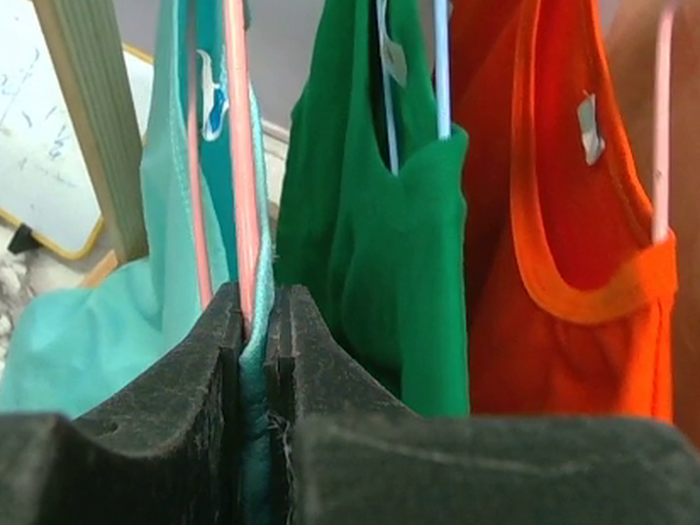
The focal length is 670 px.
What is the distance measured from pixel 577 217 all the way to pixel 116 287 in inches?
16.39

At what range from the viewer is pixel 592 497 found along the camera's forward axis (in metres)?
0.034

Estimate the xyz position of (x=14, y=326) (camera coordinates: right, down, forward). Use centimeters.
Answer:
(-32.0, 6.1, 61.5)

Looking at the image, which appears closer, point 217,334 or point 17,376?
point 217,334

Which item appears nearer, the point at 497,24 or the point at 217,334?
the point at 217,334

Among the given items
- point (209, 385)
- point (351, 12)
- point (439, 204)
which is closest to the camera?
point (209, 385)

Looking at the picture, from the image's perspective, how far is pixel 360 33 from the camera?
1.240 ft

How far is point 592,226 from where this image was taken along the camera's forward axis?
0.847 feet

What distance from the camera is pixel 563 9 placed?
300 mm

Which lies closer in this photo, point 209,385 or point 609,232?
point 209,385

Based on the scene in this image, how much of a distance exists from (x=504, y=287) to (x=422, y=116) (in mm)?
85

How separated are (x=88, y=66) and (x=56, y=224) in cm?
27.8

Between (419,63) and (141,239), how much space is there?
38.2 cm

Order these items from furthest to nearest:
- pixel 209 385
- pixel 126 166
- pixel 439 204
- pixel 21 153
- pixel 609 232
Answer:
pixel 21 153 → pixel 126 166 → pixel 609 232 → pixel 439 204 → pixel 209 385

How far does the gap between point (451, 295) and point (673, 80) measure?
23.4 centimetres

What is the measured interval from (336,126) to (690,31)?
0.243m

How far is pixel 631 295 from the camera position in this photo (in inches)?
8.34

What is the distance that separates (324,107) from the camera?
1.662 feet

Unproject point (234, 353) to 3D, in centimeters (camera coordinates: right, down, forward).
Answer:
(-1.8, 1.4, 10.4)

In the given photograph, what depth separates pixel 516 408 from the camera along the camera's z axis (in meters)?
0.292

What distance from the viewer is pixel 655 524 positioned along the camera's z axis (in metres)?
0.033

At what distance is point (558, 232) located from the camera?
0.281 meters

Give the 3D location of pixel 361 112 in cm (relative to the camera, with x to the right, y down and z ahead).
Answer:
(0.6, -8.2, 36.0)
